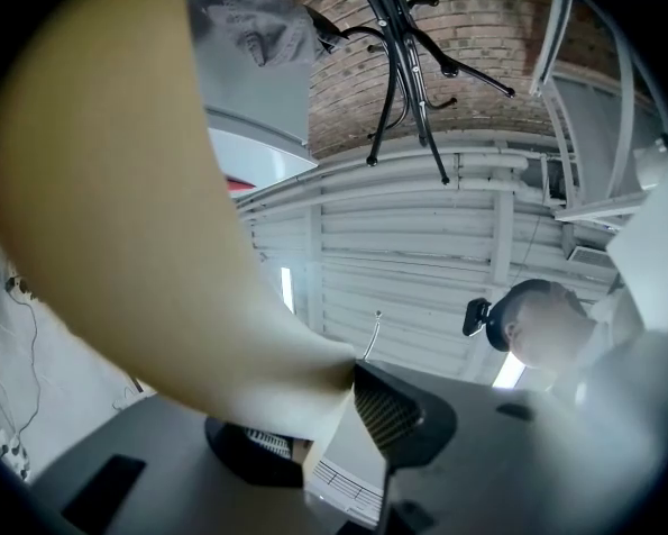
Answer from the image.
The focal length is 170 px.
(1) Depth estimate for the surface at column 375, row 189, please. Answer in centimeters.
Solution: 133 cm
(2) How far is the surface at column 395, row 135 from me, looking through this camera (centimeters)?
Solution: 113 cm
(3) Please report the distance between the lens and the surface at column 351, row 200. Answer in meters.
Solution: 1.91 m
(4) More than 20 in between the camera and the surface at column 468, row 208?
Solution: Yes
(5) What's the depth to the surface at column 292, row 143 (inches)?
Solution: 14 in
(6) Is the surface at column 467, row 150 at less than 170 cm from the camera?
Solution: Yes
